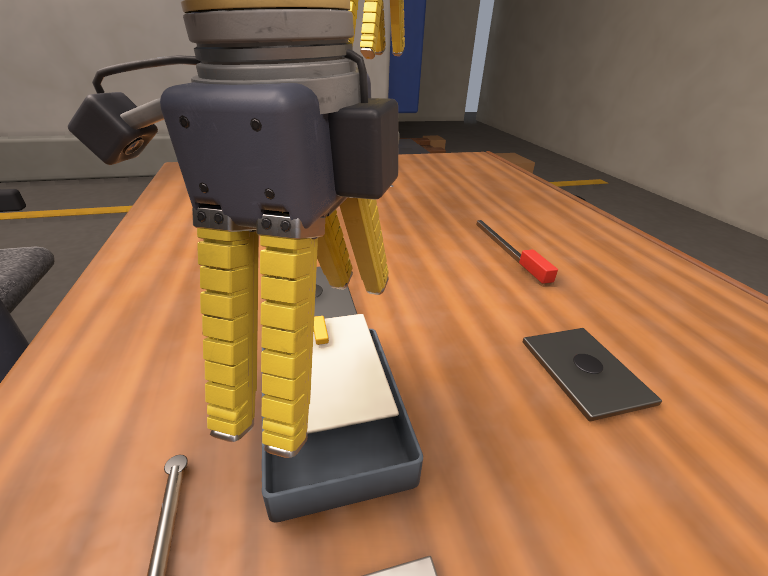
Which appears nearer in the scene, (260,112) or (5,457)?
(260,112)

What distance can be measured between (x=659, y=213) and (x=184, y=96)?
3835 mm

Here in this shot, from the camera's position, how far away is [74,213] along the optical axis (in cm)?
269.7

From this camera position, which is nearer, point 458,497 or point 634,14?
point 458,497

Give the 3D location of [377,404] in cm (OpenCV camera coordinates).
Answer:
(-0.5, 9.1, 29.8)

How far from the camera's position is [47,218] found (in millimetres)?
2639

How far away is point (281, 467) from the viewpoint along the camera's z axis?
29.1cm

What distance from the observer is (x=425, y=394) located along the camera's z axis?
1.178 feet

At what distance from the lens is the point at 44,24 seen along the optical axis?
2.80 m

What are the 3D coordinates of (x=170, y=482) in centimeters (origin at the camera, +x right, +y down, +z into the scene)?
(-15.2, 13.9, 27.1)

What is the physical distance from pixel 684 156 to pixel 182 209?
13.179ft

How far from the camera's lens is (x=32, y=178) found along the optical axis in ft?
10.53

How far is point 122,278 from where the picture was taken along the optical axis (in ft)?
1.66

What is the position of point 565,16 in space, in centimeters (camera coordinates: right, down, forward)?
(207.5, -310.4, 434.8)

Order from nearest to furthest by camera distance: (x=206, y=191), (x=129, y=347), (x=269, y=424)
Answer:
(x=206, y=191) < (x=269, y=424) < (x=129, y=347)

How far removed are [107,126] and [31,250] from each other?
4.407 ft

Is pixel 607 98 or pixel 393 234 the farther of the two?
pixel 607 98

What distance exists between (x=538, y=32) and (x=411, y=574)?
601.7 centimetres

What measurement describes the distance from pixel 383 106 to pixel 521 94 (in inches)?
238.10

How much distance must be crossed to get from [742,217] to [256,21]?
3.94 meters

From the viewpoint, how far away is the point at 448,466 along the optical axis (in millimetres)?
299

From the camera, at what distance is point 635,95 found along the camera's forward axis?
3627 mm

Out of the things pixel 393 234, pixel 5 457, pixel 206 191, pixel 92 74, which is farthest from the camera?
pixel 92 74
